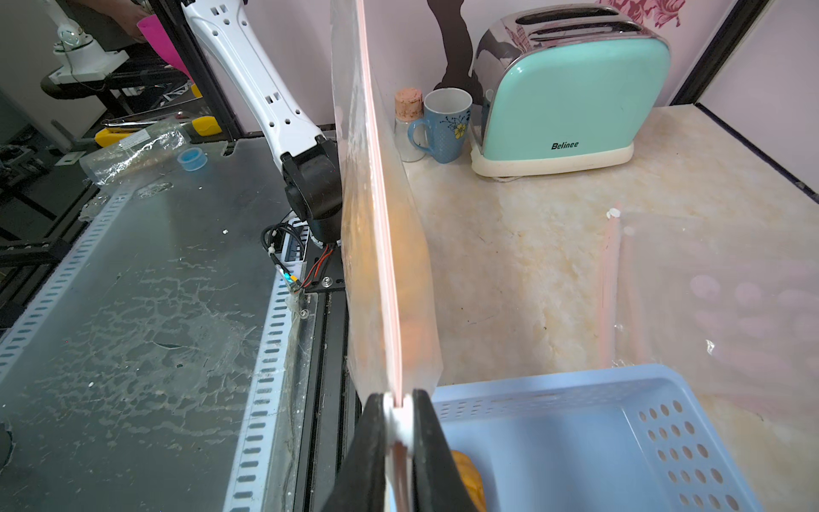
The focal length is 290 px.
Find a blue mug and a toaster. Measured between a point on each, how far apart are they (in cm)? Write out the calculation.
Blue mug: at (448, 103), depth ≈ 50.9 cm
Toaster: at (570, 68), depth ≈ 38.6 cm
Offset across the image ≈ 14.4 cm
Depth offset = 50.9 − 38.6 = 12.3 cm
Straight-line distance = √(offset across the image² + depth offset²) = √(14.4² + 12.3²) = 18.9 cm
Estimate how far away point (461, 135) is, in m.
0.51
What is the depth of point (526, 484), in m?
0.27
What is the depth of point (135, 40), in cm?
91.6
